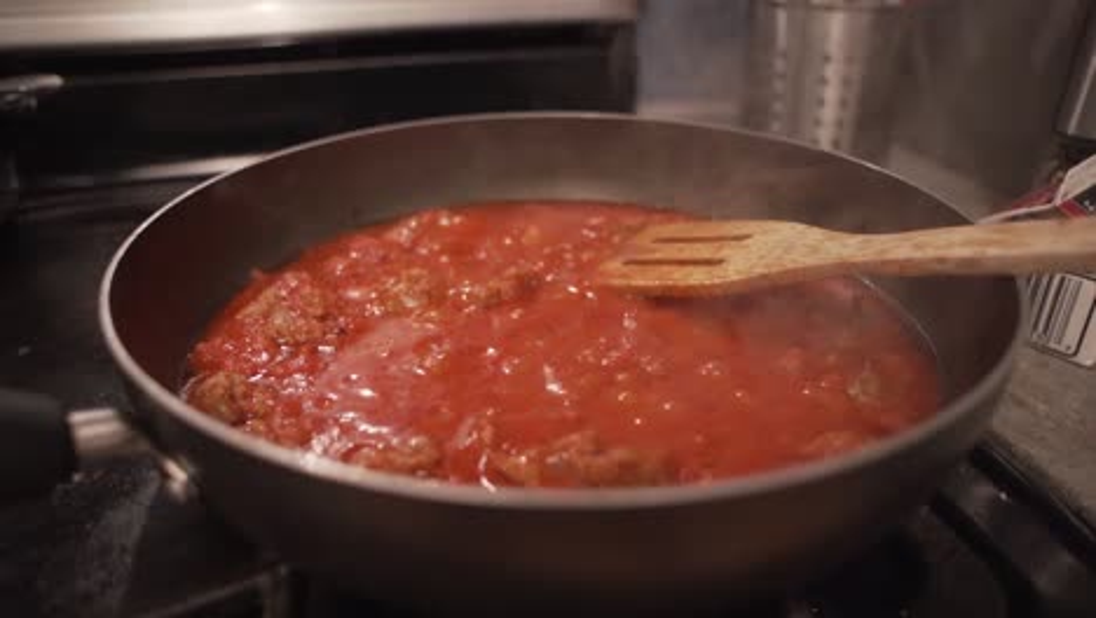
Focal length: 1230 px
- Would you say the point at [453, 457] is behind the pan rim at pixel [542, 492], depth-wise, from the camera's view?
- yes
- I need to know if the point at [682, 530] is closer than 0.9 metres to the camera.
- yes
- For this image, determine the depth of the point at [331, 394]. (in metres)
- 0.551 metres
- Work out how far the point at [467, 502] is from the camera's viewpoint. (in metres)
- 0.376 metres
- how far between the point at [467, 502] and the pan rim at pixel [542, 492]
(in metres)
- 0.024 metres
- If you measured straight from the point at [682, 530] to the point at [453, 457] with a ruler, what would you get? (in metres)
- 0.153 metres
